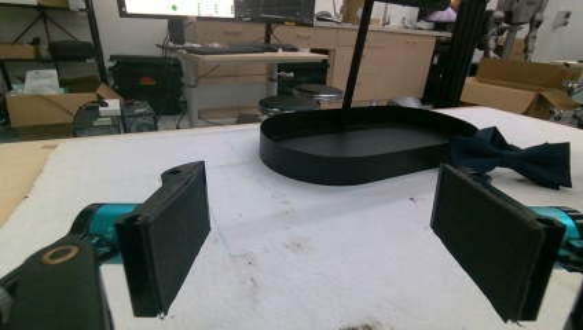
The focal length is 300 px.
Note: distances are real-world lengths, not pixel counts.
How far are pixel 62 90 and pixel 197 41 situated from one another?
3.313 ft

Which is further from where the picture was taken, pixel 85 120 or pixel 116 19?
pixel 116 19

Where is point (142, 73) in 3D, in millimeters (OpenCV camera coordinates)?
(-1245, -764, 2473)

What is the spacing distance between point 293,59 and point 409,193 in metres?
1.462

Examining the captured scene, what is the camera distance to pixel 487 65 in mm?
1713

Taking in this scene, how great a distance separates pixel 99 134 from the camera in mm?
1324

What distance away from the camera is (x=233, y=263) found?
18.7 cm

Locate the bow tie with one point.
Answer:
(523, 158)

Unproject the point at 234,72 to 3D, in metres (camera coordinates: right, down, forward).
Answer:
(-0.481, -0.781, 2.503)

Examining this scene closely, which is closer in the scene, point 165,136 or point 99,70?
point 165,136

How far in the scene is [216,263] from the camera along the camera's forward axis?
18.7 centimetres

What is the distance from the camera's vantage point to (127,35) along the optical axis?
2.689m

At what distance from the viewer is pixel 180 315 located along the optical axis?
0.498 ft

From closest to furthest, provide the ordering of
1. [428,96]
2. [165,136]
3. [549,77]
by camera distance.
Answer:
[165,136] → [549,77] → [428,96]

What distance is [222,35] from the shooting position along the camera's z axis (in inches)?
94.33

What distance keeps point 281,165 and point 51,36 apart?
314.3cm

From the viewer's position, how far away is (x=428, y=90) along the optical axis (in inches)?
124.11

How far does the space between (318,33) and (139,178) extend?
2.370 metres

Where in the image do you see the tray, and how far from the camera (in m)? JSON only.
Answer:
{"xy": [344, 165], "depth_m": 0.278}
